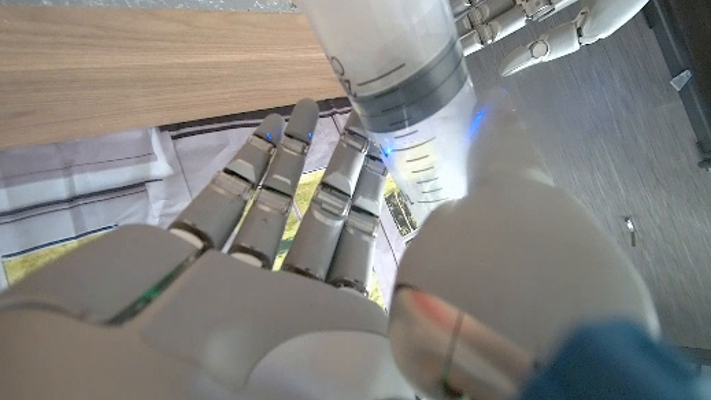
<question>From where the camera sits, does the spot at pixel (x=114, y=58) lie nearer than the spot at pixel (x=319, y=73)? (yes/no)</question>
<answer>Yes.</answer>
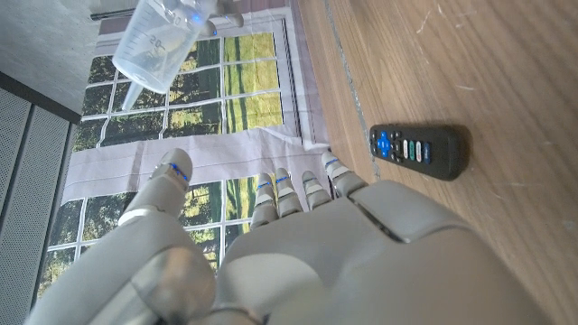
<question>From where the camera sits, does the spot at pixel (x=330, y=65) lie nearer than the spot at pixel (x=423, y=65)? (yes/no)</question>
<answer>No.</answer>
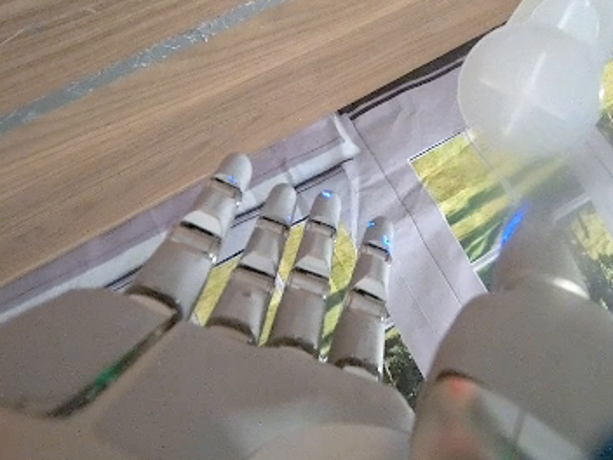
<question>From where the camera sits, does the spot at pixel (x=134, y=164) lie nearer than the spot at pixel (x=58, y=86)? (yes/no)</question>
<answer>No.</answer>
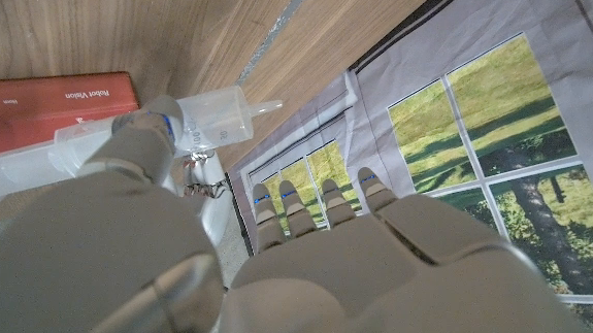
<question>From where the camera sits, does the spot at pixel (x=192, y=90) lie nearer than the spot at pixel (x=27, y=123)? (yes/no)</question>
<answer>No.</answer>
